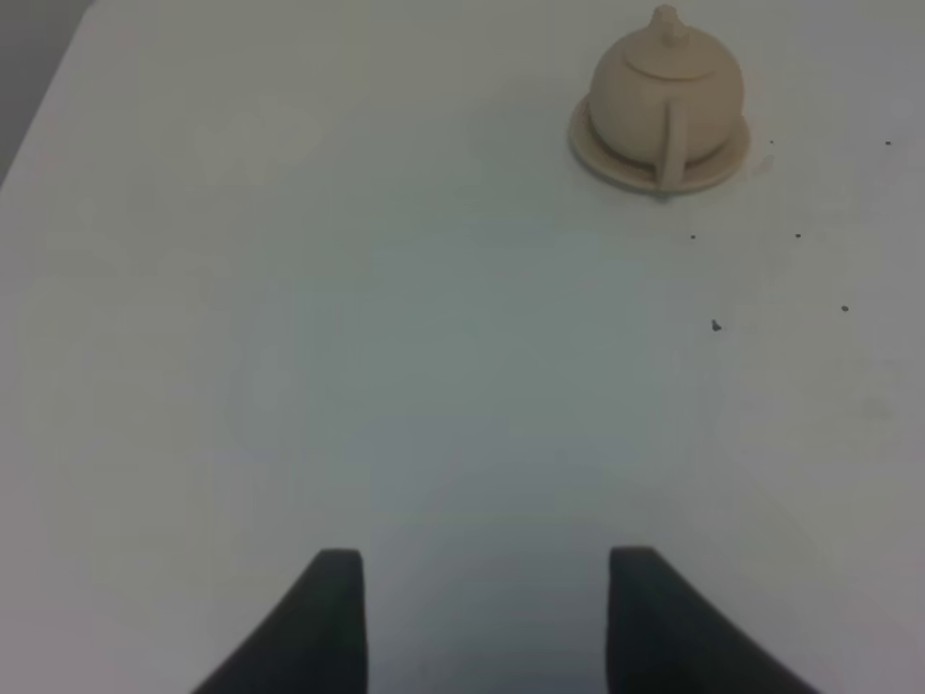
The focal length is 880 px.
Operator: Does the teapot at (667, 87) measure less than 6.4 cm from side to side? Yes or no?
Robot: no
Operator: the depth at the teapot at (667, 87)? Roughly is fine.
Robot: Around 48 cm.
